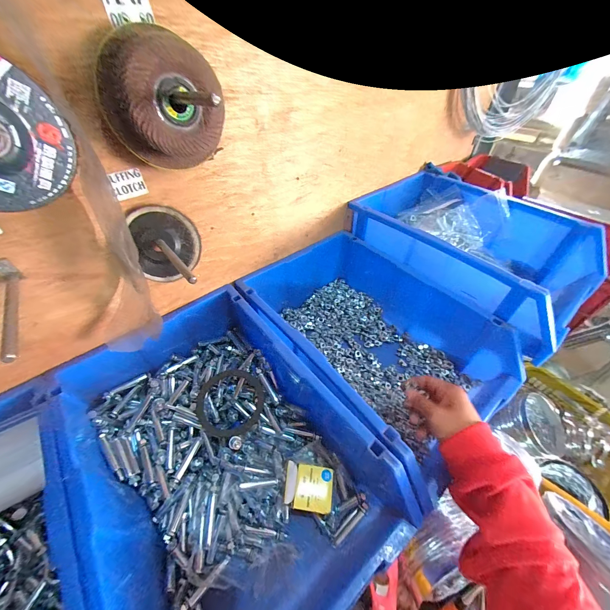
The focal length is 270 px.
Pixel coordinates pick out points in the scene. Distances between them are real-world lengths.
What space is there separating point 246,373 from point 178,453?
0.15 m

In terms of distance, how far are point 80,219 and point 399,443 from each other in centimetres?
45.0

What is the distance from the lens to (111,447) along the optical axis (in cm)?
38.0

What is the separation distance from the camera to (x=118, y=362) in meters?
0.41

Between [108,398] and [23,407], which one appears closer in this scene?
[23,407]

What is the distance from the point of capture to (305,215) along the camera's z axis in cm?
52.9

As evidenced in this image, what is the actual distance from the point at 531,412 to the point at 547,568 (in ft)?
2.42

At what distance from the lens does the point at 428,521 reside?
43.0 centimetres

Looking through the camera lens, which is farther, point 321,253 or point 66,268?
point 321,253

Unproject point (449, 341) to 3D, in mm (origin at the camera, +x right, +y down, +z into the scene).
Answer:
(289, 73, 534)

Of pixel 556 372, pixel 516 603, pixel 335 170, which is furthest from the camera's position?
pixel 556 372

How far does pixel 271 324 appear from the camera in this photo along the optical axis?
436mm

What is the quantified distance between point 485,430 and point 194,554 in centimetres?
39.3

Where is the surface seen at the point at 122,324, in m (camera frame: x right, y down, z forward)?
(-0.268, 0.028, 0.393)

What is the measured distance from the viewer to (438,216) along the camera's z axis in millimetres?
657

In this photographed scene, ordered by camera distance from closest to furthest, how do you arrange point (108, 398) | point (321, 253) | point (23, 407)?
point (23, 407) < point (108, 398) < point (321, 253)

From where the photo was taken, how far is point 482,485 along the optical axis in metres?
0.29

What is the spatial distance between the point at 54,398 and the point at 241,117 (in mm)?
449

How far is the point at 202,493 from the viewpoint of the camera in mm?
392

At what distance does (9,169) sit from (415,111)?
0.67 metres

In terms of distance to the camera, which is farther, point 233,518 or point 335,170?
point 335,170

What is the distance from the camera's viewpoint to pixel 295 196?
48.8 cm

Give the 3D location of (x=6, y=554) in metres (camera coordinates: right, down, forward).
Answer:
(-0.362, 0.303, 0.324)
